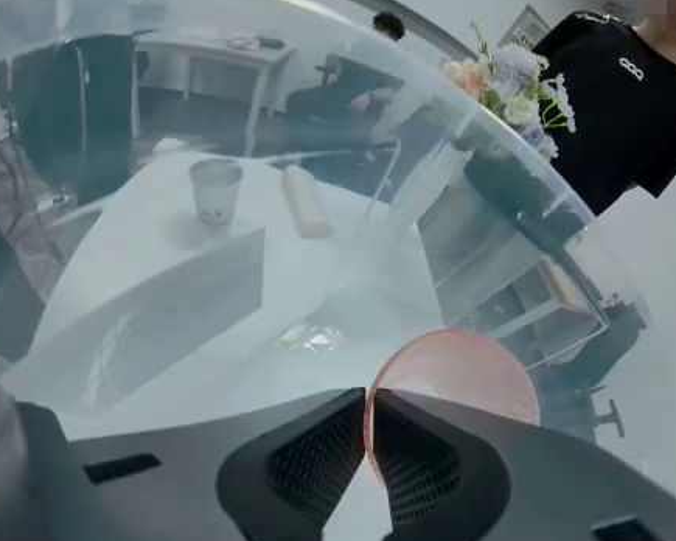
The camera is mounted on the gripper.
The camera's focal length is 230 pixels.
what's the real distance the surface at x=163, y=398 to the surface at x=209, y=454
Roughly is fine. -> around 23 centimetres
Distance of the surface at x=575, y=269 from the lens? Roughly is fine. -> around 18 centimetres
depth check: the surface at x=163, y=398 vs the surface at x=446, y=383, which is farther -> the surface at x=163, y=398
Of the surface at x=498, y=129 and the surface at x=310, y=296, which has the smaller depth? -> the surface at x=498, y=129
